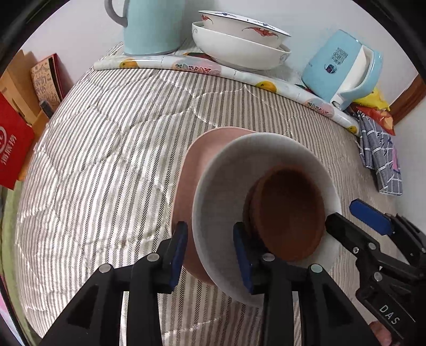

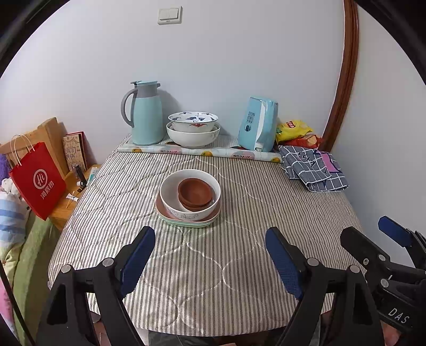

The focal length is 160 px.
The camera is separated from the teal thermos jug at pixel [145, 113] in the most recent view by 19.8 inches.
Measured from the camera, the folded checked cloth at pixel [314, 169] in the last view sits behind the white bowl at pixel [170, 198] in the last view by 7.1 inches.
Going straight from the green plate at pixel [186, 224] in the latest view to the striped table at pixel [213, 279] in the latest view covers 4.8 inches.
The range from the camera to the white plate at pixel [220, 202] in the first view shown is 4.1 inches.
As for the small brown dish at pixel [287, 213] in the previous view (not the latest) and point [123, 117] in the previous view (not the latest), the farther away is point [123, 117] in the previous view (not the latest).
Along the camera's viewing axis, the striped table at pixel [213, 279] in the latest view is 10.5 inches out.
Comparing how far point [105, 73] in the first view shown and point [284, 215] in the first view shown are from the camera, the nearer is point [284, 215] in the first view shown.
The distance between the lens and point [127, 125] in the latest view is 25.6 inches.
